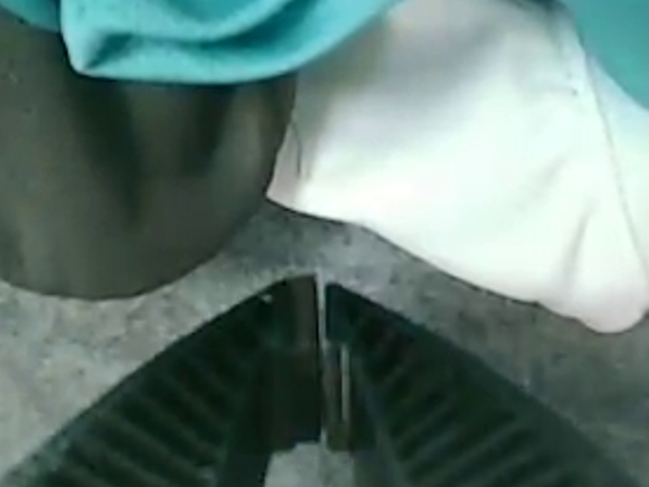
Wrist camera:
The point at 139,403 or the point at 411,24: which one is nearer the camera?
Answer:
the point at 139,403
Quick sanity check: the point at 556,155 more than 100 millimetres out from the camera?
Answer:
yes
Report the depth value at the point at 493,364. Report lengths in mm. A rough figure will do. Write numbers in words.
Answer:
one hundred fifty-nine millimetres
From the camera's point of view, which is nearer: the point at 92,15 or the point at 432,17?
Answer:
the point at 92,15
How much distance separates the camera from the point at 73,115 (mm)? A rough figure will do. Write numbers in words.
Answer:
one hundred eighteen millimetres
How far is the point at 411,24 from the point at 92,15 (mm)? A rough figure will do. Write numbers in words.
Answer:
sixty millimetres
